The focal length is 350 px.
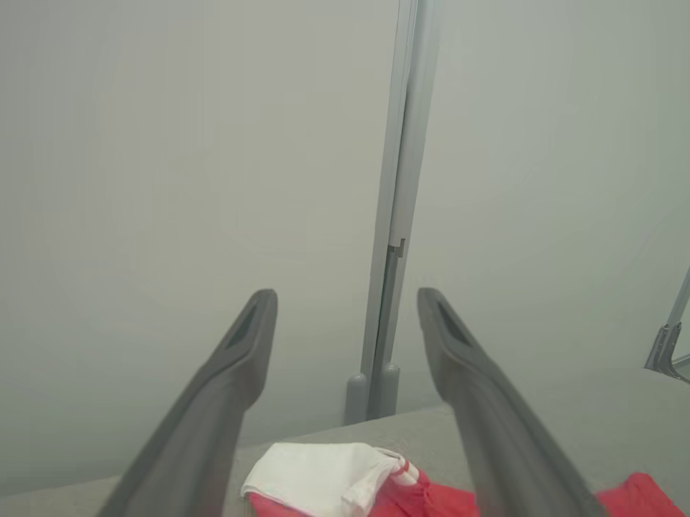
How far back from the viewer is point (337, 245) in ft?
1.83

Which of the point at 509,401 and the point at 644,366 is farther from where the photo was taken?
the point at 644,366

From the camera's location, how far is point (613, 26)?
0.62 metres

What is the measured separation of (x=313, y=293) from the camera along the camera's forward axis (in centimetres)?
56.4

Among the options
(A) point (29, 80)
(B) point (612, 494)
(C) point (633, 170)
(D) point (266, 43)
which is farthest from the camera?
(C) point (633, 170)

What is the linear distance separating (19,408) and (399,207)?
1.992ft

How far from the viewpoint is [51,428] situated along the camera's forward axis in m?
0.46

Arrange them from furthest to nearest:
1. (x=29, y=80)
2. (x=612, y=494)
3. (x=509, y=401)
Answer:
1. (x=29, y=80)
2. (x=612, y=494)
3. (x=509, y=401)

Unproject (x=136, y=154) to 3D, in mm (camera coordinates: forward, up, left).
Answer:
(419, 123, 243)

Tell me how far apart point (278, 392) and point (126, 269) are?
0.30 m

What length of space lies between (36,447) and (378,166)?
24.72 inches

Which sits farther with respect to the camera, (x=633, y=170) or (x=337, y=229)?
(x=633, y=170)

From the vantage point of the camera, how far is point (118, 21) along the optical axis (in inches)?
14.89

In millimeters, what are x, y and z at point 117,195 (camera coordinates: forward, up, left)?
(423, 75, 270)

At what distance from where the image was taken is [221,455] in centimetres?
6.6

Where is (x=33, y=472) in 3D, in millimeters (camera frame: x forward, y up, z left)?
(469, -301, 439)

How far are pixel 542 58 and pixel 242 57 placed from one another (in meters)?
0.50

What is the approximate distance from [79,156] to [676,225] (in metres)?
1.25

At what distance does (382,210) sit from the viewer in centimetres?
57.4

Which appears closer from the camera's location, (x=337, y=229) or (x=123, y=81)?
(x=123, y=81)

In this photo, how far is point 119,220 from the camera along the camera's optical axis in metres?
0.43

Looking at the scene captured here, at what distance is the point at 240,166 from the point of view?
468 millimetres

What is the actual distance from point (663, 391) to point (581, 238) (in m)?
0.39
